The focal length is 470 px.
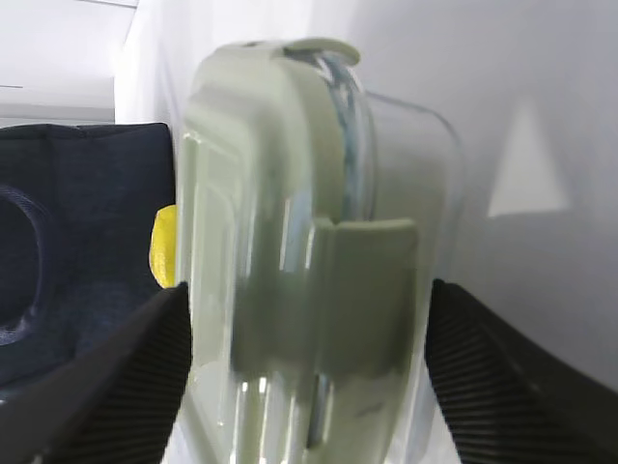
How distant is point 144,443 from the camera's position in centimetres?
9.1

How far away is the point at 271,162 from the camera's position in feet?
0.321

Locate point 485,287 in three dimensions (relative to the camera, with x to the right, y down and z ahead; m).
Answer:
(0.049, 0.021, 0.135)

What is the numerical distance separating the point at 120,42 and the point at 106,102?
1.011 ft

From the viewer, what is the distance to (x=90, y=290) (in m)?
0.384

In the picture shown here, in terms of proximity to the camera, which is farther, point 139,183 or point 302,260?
point 139,183

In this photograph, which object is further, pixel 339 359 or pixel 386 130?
pixel 386 130

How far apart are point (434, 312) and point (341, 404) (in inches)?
1.20

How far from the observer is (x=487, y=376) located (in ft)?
0.283

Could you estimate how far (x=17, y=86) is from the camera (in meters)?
0.892

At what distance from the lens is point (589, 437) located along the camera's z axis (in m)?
0.060

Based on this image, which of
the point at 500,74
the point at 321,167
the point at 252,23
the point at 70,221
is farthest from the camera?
the point at 70,221

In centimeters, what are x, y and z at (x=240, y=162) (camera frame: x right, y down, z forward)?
(-1.6, -1.2, 10.7)

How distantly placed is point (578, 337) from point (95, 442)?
0.102 metres

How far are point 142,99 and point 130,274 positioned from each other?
29.7 cm

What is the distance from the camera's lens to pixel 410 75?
15.9 cm

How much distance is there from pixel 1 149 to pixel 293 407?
39.8cm

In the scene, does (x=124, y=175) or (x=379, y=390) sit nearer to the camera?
(x=379, y=390)

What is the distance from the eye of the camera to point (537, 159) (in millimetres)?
119

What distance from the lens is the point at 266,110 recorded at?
0.337 feet

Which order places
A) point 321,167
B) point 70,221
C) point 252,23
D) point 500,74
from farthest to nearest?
point 70,221, point 252,23, point 500,74, point 321,167

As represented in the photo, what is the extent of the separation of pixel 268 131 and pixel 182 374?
6.1 cm

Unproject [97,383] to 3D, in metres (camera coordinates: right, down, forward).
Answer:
(-0.034, 0.027, 0.076)
